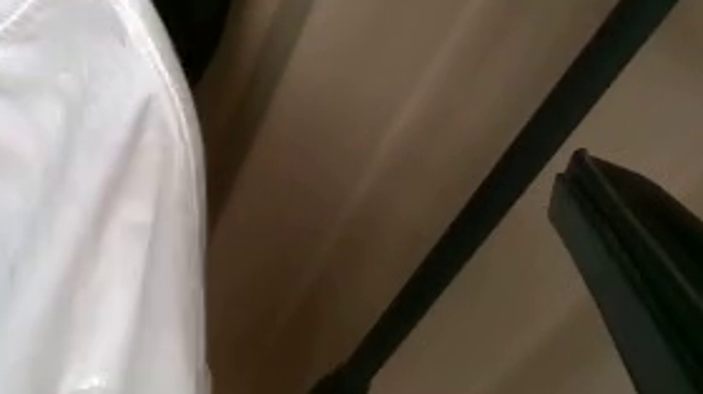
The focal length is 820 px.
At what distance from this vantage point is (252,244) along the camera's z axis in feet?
2.91

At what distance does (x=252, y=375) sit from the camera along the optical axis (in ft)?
3.19

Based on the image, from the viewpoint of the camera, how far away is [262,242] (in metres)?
0.88

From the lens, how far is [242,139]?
839 millimetres

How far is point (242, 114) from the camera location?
32.56 inches
